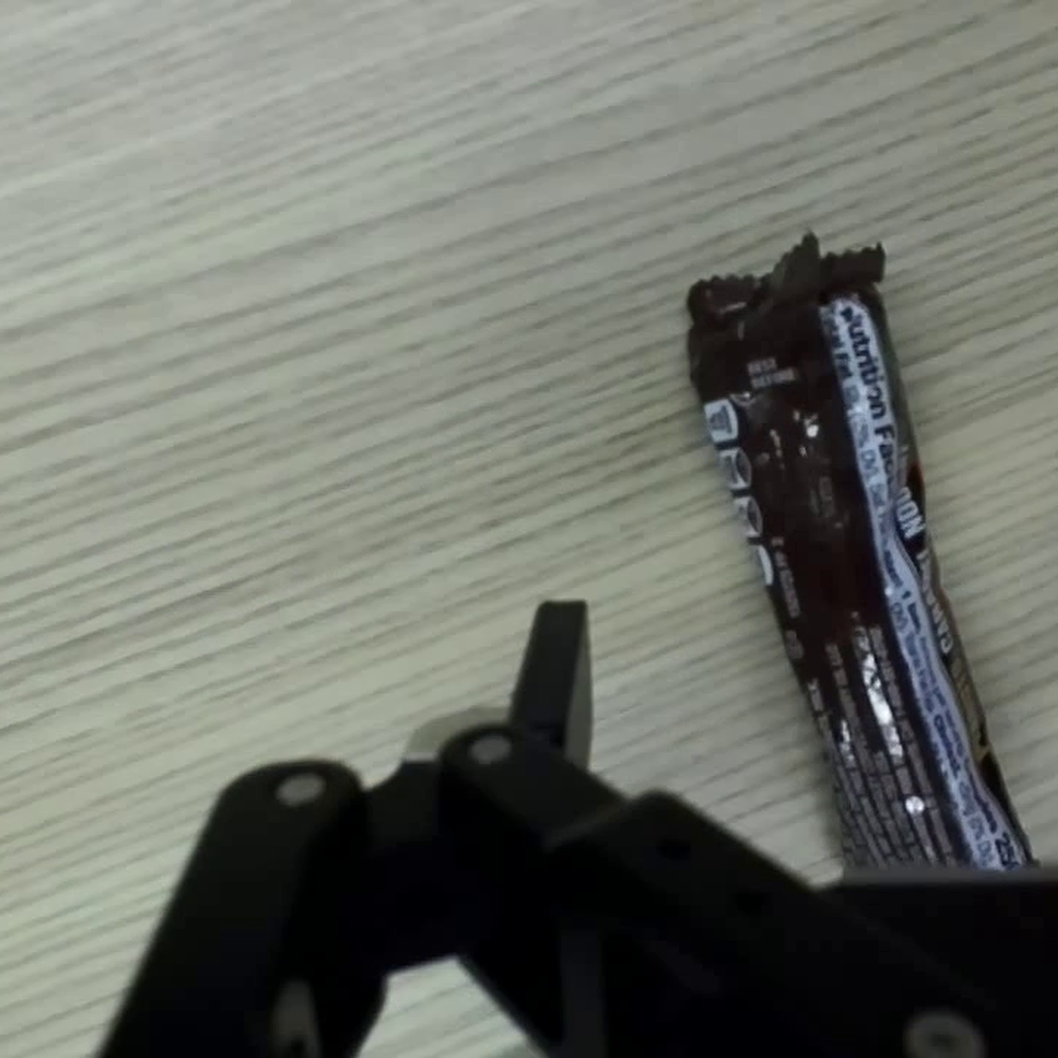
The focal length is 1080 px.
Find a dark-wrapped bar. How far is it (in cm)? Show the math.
Location: (854, 588)
Edge pixels: (764, 588), (932, 546)
Size in the image = sqrt((932 - 764)**2 + (588 - 546)**2) = 173 px
True size ~ 2.9 cm
Distance = focal length * true size / size in the image = 1080 * 2.9 / 173 = 18.1 cm
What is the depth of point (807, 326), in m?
0.17
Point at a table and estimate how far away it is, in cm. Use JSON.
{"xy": [240, 369], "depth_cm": 18.7}
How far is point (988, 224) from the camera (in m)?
0.20
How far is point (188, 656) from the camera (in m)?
0.20
